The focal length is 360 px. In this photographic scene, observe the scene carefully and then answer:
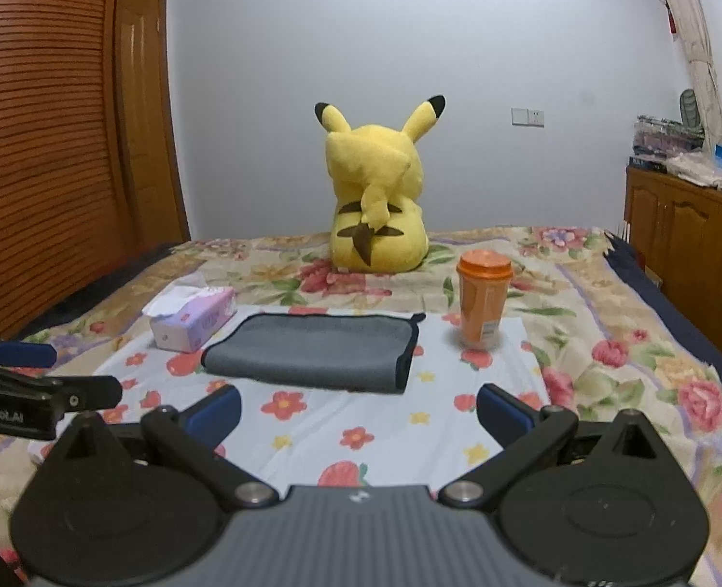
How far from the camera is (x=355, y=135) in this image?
77.3cm

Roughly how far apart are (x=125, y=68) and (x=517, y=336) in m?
2.129

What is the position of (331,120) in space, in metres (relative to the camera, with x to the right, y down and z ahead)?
(-0.080, -0.472, 0.893)

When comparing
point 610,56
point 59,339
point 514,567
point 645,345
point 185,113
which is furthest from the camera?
point 185,113

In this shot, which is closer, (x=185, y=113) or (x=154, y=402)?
(x=154, y=402)

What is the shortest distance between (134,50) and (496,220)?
2.230m

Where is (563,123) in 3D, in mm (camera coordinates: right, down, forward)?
(1023, -866, 1448)

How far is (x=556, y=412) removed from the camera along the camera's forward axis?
83 millimetres

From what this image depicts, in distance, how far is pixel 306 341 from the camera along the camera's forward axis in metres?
0.542

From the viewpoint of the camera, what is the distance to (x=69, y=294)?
748 mm

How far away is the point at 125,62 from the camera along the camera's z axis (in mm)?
1301

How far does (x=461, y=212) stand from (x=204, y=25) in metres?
1.867

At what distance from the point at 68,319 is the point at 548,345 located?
3.279 feet

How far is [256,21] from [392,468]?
2120 millimetres

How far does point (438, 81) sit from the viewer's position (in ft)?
4.941

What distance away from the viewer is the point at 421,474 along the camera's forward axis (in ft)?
1.031

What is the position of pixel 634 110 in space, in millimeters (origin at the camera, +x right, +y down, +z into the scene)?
(1445, -987, 1287)

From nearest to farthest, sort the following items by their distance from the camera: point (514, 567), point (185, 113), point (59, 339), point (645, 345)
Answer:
1. point (514, 567)
2. point (645, 345)
3. point (59, 339)
4. point (185, 113)

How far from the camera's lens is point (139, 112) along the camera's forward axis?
1496 mm

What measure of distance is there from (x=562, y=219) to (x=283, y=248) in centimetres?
144.8

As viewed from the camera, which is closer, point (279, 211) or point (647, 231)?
point (647, 231)

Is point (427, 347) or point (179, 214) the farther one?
point (179, 214)

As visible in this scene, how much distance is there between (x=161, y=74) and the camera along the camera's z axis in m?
1.584
